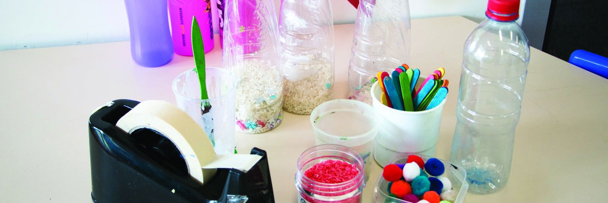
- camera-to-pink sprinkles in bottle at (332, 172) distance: 29 in.
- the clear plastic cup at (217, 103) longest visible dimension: 4 in.
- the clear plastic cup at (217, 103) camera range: 30 in.
